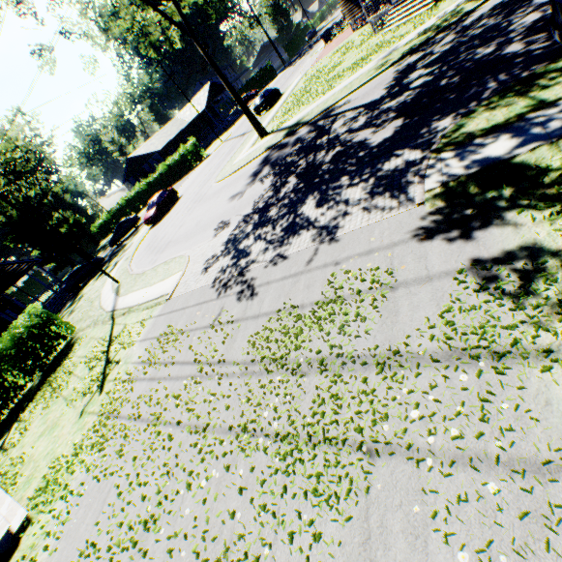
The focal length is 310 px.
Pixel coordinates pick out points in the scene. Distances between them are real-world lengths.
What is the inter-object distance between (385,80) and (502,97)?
857 cm

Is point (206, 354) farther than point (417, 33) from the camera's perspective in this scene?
No

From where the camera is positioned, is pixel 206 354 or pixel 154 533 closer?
pixel 154 533

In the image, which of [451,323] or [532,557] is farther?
[451,323]

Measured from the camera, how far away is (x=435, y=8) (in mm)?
17148

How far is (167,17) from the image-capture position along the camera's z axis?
20065 millimetres

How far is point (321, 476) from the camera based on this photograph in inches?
156

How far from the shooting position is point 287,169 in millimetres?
14337

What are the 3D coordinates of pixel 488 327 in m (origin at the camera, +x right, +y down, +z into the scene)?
(2.66, 0.60, 3.90)

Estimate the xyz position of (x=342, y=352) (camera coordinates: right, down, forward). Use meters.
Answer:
(1.03, 1.19, 5.08)

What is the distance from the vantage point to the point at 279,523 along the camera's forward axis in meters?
3.88

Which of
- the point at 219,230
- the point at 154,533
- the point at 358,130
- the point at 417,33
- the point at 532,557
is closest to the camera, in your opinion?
the point at 532,557

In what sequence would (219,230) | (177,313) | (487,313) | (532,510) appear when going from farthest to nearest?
(219,230) → (177,313) → (487,313) → (532,510)

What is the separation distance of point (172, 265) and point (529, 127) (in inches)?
556

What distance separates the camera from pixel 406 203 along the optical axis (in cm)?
678

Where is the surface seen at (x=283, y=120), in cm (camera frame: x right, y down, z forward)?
(24, -1202, 2354)

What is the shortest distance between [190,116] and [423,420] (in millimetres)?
61769

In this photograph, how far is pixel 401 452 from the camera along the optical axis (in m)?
3.56

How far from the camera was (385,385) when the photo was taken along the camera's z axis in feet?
13.9

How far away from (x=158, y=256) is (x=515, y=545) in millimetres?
19848

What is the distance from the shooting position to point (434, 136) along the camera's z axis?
26.0 feet

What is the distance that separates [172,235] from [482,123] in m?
18.4

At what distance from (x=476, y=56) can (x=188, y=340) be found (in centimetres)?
1238
